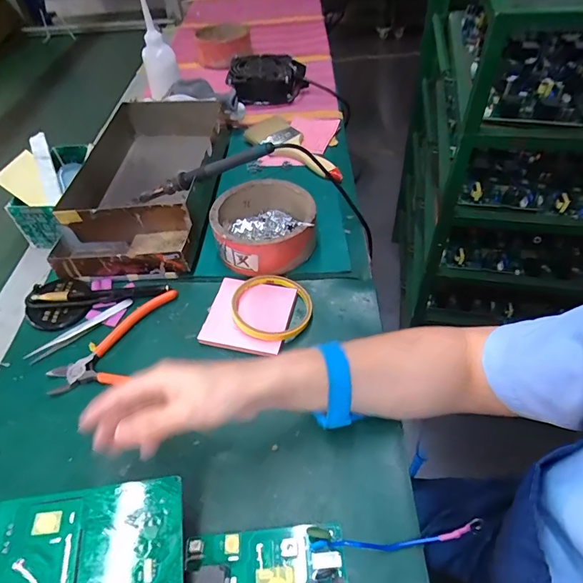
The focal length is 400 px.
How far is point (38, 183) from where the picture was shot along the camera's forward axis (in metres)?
0.508

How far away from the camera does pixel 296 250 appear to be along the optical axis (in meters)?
0.447

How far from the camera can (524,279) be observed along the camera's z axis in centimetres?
74.3

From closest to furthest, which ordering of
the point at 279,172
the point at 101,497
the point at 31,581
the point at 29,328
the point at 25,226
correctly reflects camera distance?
the point at 31,581
the point at 101,497
the point at 29,328
the point at 25,226
the point at 279,172

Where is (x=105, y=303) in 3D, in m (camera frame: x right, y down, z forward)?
(-0.208, 0.013, 0.451)

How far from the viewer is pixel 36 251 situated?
51.9 centimetres

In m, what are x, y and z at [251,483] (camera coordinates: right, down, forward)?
(-0.032, 0.155, 0.327)

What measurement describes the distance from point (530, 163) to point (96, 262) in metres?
0.765

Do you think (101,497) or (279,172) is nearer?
(101,497)

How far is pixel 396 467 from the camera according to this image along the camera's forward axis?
1.072 ft

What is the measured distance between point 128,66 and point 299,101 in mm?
619

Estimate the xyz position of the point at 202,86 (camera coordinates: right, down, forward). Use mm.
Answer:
(-147, -340, 668)

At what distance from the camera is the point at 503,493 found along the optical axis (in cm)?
44.8

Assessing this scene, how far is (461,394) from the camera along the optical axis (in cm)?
32.5

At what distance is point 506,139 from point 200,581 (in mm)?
609

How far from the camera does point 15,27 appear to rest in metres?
1.051

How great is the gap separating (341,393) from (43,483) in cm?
25.8

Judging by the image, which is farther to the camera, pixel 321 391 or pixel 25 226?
pixel 25 226

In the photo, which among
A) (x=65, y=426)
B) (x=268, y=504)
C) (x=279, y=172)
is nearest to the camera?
(x=268, y=504)

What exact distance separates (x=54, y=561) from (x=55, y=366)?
8.15 inches

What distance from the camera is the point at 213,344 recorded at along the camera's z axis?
41.2 centimetres

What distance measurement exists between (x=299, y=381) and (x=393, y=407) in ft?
0.288

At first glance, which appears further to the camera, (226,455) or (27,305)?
(27,305)
